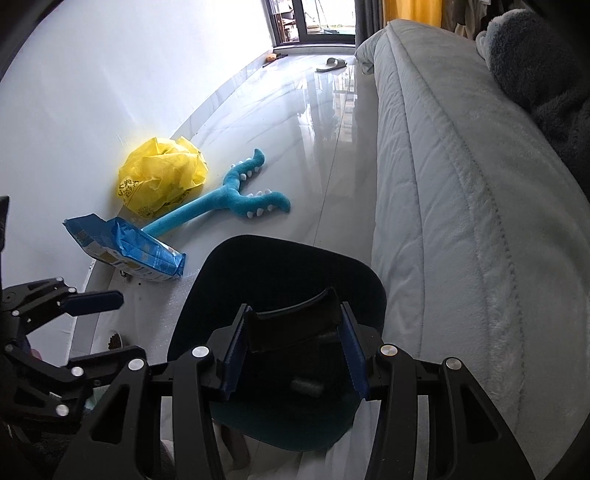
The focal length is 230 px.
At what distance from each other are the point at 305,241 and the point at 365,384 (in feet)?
1.710

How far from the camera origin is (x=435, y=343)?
0.323 feet

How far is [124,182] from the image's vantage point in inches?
23.19

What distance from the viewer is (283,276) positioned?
0.919 ft

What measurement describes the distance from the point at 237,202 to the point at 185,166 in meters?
0.241

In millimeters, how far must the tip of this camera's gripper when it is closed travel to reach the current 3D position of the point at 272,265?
153

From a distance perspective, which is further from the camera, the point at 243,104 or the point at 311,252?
the point at 243,104

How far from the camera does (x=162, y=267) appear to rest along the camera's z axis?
518mm

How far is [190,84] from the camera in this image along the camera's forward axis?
31.27 inches

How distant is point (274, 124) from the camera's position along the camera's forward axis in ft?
2.785

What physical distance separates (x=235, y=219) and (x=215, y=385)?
618mm

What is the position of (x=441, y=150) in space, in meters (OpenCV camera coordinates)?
(0.112, -0.075, 0.134)

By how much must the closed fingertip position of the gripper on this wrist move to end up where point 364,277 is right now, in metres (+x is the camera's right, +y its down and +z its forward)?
(0.072, -0.006, 0.102)

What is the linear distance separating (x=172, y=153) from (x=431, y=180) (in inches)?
29.51

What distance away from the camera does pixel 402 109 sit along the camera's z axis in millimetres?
244

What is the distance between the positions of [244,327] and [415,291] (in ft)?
0.369

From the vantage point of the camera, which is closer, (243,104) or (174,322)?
(174,322)

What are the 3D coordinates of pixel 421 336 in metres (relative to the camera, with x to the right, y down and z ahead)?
(0.076, 0.053, 0.114)

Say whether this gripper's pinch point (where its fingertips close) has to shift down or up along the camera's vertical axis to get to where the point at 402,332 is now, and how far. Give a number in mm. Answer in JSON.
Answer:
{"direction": "down", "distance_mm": 20}

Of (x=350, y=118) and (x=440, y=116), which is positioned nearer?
(x=440, y=116)

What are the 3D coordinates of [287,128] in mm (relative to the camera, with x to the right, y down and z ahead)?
(-30, -484, 822)

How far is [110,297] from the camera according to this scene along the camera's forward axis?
0.136 meters

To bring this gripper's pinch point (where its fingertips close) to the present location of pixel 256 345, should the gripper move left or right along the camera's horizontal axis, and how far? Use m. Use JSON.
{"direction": "left", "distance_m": 0.020}

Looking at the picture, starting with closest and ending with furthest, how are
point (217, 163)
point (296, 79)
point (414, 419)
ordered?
point (414, 419) < point (217, 163) < point (296, 79)

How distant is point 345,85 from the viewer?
960 mm

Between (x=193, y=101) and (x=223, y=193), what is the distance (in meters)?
0.672

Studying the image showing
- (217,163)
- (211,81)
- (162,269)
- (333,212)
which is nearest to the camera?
(162,269)
